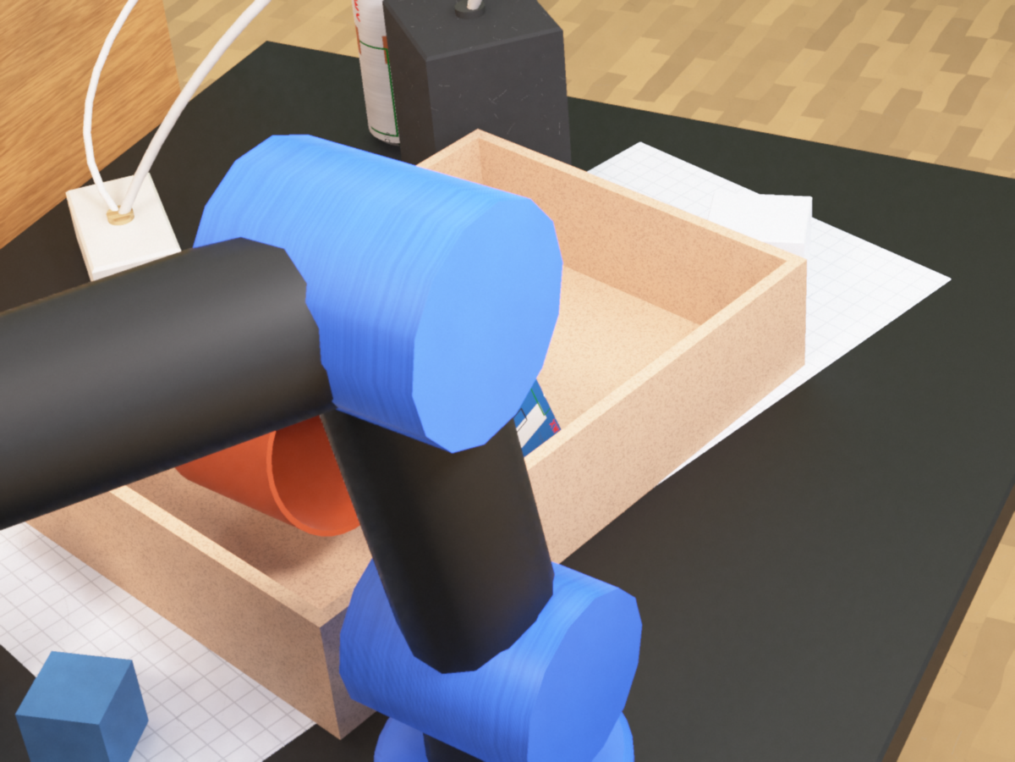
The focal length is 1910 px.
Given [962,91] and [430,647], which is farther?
[962,91]

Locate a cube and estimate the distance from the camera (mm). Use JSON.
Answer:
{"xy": [83, 709], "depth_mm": 889}

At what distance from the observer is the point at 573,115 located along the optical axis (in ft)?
4.577

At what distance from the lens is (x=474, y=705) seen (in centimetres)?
77.8

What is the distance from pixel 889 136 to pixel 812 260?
1.383 m

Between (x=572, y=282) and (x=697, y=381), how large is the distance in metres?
0.192

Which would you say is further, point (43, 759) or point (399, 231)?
point (43, 759)

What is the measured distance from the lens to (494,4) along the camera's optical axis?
1259 millimetres

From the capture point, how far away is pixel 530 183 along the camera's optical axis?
121.3cm

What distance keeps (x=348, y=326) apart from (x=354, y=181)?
5.4 cm

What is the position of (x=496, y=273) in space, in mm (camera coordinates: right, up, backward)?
(-4, 36, -640)

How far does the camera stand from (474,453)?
695 millimetres

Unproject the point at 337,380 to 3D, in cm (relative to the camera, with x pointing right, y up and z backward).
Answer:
(-5.7, 0.0, -63.9)

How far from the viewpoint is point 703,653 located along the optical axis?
94.7 cm

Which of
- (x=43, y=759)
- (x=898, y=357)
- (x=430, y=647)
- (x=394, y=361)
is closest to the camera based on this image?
(x=394, y=361)

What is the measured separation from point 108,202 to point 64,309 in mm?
638

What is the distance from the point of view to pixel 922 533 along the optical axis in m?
1.005

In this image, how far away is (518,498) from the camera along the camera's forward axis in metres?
0.733
